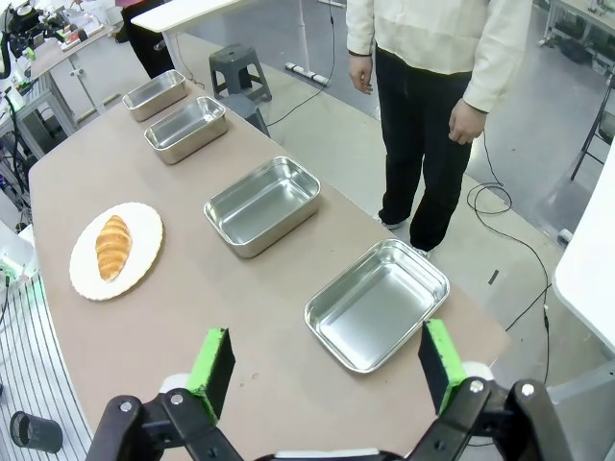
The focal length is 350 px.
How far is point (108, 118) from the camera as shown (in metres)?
0.914

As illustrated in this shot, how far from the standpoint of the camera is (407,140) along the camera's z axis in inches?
45.17

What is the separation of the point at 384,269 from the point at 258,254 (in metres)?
0.209

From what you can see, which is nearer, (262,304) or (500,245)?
(262,304)

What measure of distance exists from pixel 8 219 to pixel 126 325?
2215 millimetres

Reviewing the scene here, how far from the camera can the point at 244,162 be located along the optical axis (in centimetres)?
71.1

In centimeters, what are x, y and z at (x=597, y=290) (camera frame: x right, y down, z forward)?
(52.0, 9.5, 46.3)

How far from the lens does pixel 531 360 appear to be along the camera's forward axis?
1.186 metres

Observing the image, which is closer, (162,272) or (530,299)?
(162,272)

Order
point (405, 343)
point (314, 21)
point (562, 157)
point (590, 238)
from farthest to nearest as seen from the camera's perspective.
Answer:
point (314, 21) → point (562, 157) → point (590, 238) → point (405, 343)

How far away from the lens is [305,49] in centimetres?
268.0

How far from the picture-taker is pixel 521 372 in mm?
1170

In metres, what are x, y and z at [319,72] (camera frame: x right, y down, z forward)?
(0.093, -1.335, 2.583)

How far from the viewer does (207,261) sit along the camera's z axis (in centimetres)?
58.0

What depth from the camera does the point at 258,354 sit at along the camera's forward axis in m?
0.477

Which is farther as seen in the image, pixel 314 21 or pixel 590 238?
pixel 314 21

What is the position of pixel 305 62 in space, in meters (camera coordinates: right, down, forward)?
(-0.024, -1.474, 2.670)

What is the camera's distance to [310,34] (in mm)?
3046

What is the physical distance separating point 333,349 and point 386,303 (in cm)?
11.4

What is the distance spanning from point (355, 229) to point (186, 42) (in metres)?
3.931

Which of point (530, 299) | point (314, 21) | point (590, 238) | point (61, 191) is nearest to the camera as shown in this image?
point (590, 238)

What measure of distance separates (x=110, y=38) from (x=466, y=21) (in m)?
5.370

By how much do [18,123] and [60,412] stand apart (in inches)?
79.75
